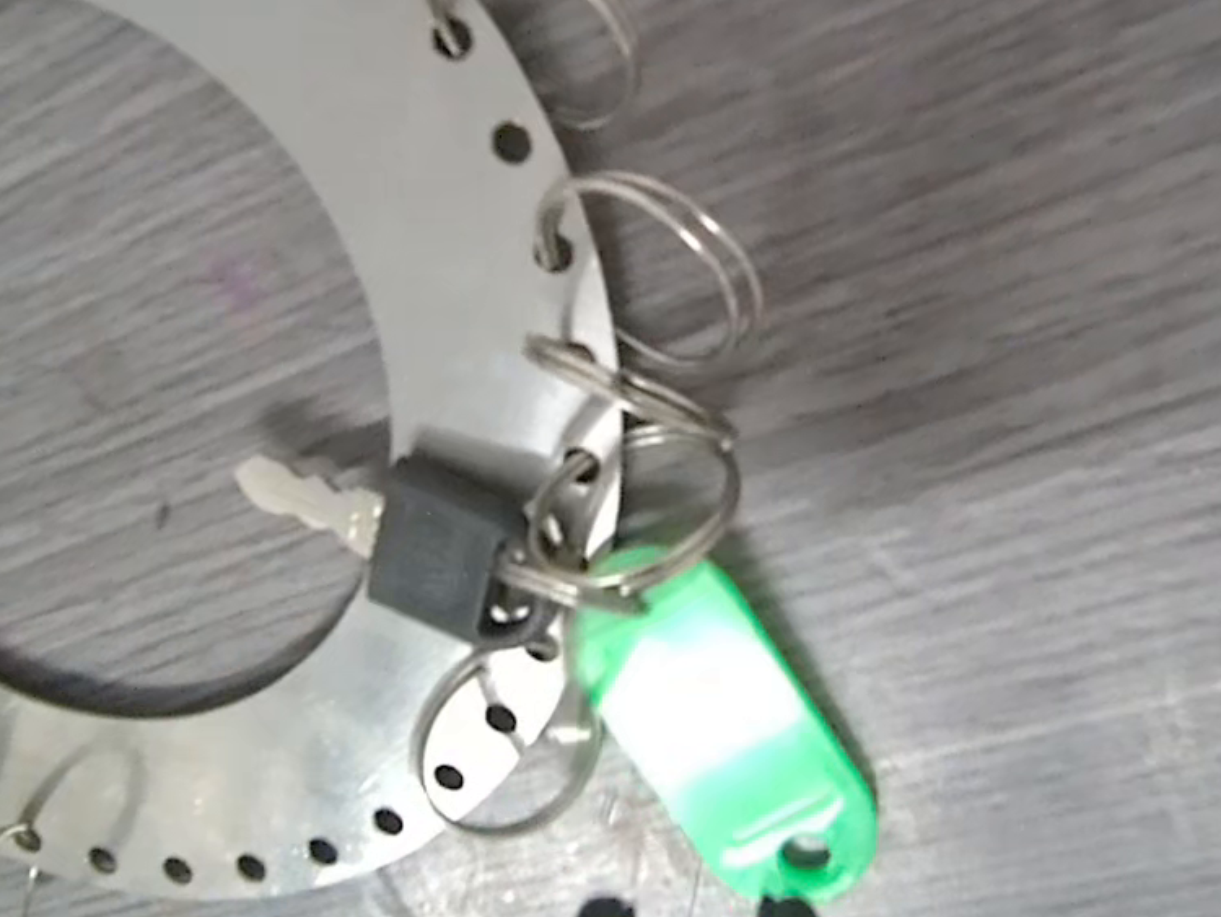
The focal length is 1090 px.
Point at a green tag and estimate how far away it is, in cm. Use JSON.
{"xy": [723, 733], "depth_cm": 12.6}
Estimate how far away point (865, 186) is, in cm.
11.3
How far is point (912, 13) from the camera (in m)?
0.108
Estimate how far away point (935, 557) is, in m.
0.122
